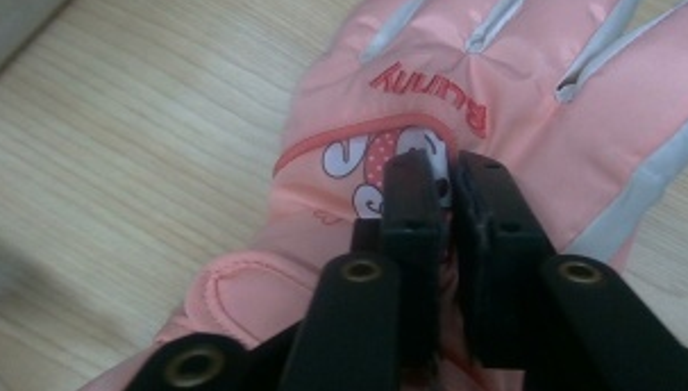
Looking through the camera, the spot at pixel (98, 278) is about 17.8 cm away.
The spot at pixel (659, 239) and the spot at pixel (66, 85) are 23.6 cm apart.
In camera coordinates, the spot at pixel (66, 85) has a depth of 20.4 cm.
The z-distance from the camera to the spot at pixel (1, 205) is 18.8 cm.
